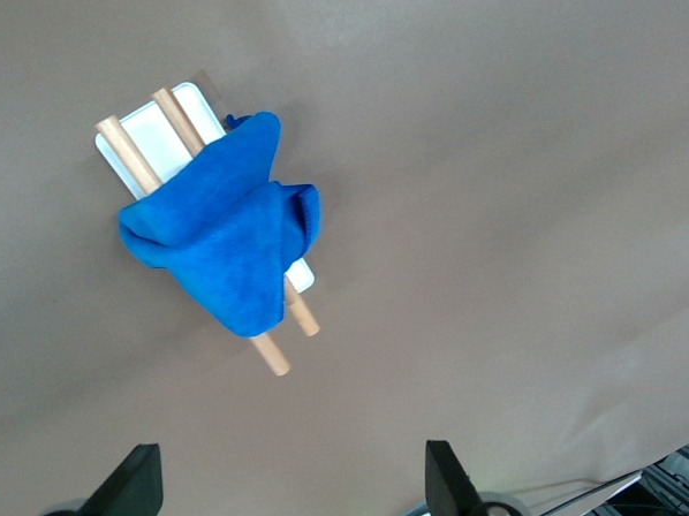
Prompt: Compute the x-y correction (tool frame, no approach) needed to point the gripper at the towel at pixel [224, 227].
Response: To aim the arm at the towel at pixel [224, 227], jog it 0.063 m to the left and 0.087 m up.

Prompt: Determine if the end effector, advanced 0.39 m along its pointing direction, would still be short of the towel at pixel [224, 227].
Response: No.

